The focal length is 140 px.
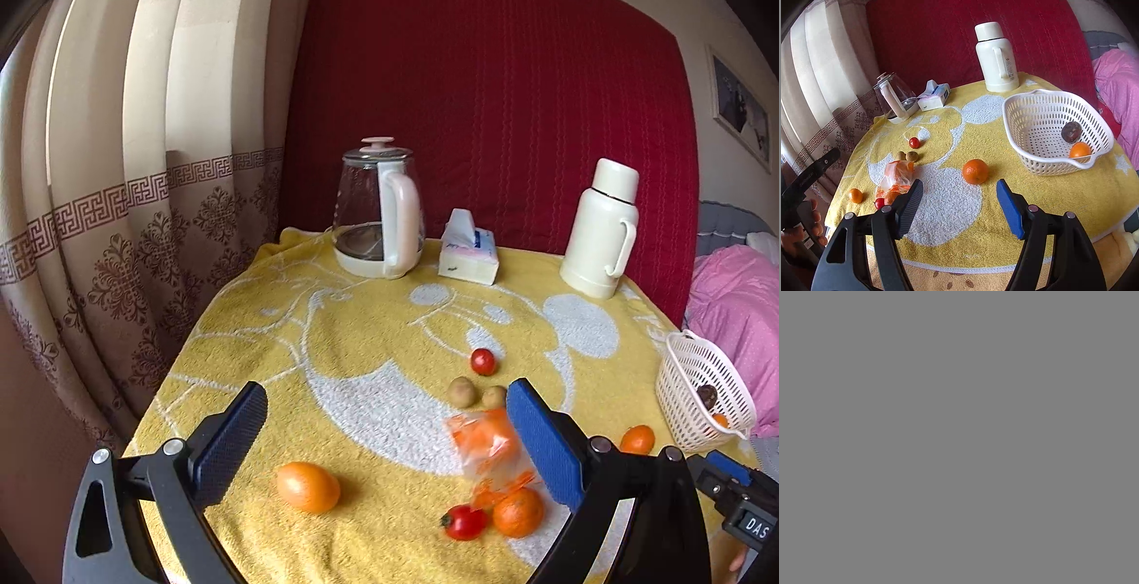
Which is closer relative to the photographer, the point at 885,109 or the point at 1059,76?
the point at 885,109

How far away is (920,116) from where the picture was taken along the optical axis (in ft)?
1.561

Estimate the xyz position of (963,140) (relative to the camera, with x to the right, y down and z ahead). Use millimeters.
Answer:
(11, -13, 298)

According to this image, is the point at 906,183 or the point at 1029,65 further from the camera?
the point at 1029,65

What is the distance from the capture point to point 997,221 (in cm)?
15.5

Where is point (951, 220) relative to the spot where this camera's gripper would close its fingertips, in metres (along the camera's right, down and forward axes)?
(-0.011, 0.068, 0.047)

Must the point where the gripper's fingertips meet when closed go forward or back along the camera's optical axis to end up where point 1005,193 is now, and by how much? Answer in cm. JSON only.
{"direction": "back", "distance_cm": 3.4}

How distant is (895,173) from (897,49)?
3.601 feet

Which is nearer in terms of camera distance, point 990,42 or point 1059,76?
point 990,42

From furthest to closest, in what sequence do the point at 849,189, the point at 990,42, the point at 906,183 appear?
the point at 990,42, the point at 849,189, the point at 906,183

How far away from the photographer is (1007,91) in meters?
0.410

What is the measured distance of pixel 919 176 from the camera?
26.4cm

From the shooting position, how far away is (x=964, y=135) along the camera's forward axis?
0.310 metres

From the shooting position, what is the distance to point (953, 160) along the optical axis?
0.265 m

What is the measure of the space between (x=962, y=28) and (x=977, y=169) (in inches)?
38.78

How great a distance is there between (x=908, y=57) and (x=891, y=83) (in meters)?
0.651

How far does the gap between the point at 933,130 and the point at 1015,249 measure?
1.085ft

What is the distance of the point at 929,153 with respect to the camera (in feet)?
1.001

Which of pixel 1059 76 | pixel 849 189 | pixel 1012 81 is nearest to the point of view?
pixel 849 189

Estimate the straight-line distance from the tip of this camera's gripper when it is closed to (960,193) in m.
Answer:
0.086

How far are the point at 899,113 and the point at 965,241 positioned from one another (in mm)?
429

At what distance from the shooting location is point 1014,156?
0.223m

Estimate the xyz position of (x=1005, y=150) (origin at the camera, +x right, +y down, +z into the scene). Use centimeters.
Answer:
(8.7, 0.6, 24.0)

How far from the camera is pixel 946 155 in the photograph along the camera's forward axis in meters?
0.284

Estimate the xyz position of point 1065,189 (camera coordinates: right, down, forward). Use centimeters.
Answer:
(15.2, 6.1, 14.5)

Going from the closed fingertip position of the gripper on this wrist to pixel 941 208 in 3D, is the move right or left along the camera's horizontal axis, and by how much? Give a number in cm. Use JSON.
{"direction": "left", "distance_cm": 2.7}

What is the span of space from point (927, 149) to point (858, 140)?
725 mm
